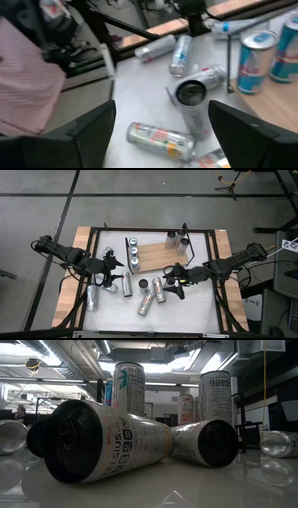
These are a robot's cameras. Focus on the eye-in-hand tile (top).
Q: So is the upright can at [193, 105] left of the fingers, or right of them?
A: right
Q: whats the distance gripper tips -> the fallen can at [160, 137]
A: around 9.5 in
Q: Compute the distance along the gripper's forward axis from the finger tips to the upright can at [193, 105].
A: around 4.8 in
